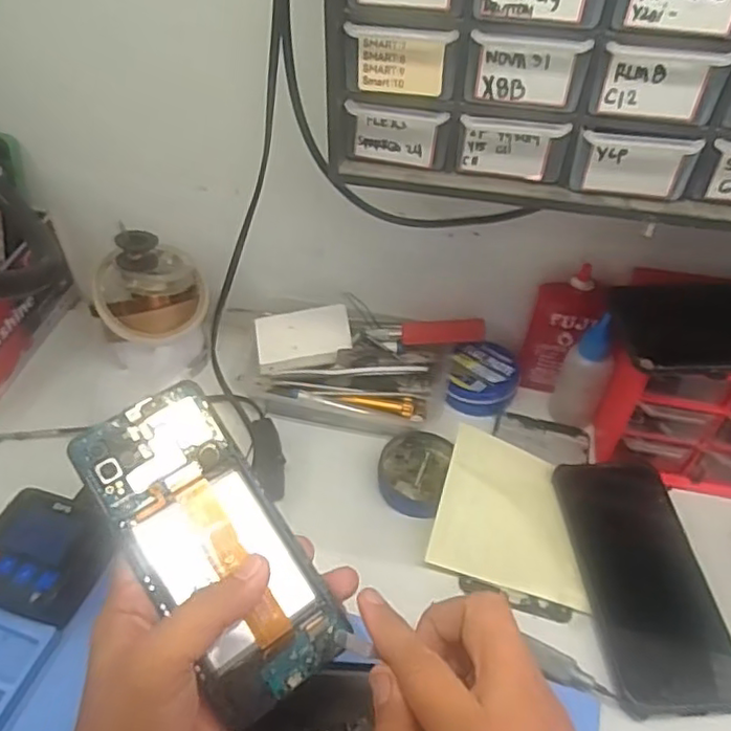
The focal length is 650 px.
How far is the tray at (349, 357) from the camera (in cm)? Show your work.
Edges: (253, 347), (447, 381)
Physical size ≈ 16.0 cm
Apparent size = √((447 − 253)² + (381 − 347)²) = 197 px
Depth = focal length × physical size / apparent size = 650 × 16.0 / 197 = 52.8 cm
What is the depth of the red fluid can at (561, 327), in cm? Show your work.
Edges: (592, 268), (520, 378)
Physical size ≈ 10.2 cm
Apparent size = √((592 − 520)² + (378 − 268)²) = 131 px
Depth = focal length × physical size / apparent size = 650 × 10.2 / 131 = 50.6 cm
